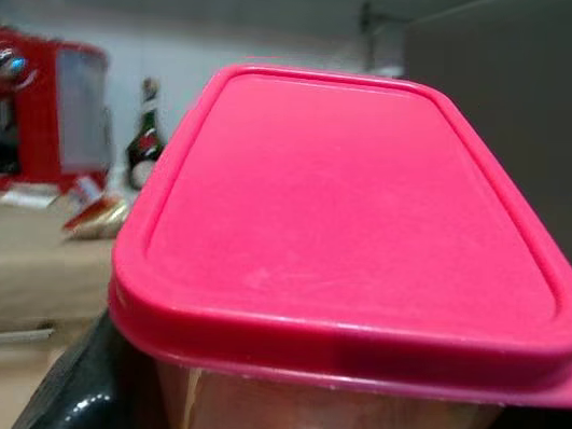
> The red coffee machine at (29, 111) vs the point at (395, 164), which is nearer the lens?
The point at (395, 164) is the nearer one.
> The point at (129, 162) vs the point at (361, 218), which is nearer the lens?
The point at (361, 218) is the nearer one.
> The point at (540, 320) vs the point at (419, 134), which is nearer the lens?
The point at (540, 320) is the nearer one.
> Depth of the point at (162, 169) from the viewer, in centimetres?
The point at (162, 169) sits about 6.8 cm away.
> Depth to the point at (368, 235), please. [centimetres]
Maybe 6.2 cm.
